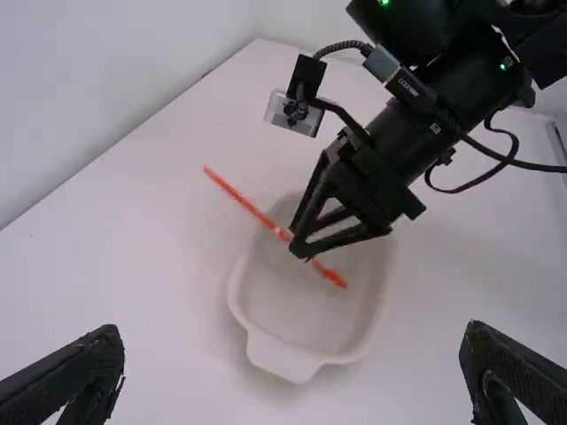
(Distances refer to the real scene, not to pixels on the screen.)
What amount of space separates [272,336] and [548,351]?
289mm

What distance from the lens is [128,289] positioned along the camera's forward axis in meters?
0.34

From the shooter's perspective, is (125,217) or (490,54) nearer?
(490,54)

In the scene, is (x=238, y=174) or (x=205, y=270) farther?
(x=238, y=174)

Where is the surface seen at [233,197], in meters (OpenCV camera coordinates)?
(-0.075, -0.023, 0.449)

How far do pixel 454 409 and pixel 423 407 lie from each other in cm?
2.7

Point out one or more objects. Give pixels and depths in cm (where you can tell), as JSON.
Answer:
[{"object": "white bowl", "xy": [267, 349], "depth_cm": 27.6}, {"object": "red cable tie", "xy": [244, 201]}]

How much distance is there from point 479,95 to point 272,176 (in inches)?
11.79

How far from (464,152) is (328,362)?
1.567 feet

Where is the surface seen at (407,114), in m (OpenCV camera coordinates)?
(0.082, -0.071, 0.242)

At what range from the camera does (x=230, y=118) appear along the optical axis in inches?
22.81

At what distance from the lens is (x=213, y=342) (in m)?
0.32

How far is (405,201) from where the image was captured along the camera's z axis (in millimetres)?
237

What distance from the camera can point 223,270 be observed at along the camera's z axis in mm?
371

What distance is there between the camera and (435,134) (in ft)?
0.78

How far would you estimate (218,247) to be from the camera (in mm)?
391

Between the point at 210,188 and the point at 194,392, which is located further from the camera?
the point at 210,188

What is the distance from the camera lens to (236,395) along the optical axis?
0.944 feet
